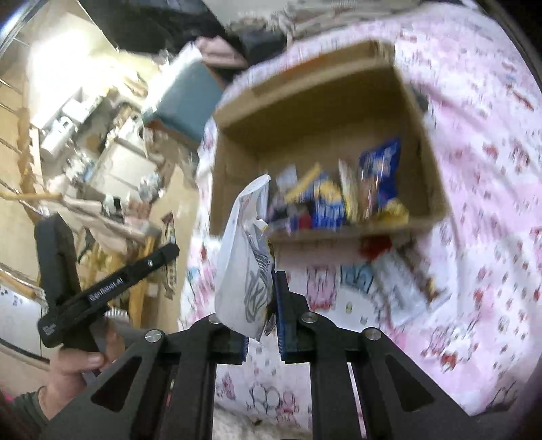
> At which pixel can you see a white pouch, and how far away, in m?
(245, 264), 0.08 m
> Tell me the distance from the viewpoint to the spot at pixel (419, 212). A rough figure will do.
About 0.20 m
